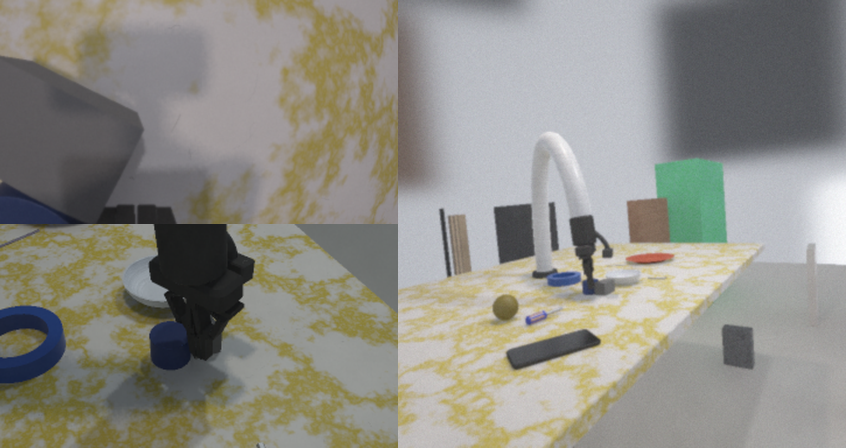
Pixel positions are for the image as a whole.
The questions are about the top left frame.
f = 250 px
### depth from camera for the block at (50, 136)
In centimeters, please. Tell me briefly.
Its depth is about 5.7 centimetres.

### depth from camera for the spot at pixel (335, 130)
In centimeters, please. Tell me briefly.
Its depth is about 13.1 centimetres.

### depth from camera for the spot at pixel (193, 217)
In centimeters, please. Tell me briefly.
Its depth is about 11.1 centimetres.

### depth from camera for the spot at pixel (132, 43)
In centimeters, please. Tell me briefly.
Its depth is about 9.2 centimetres.

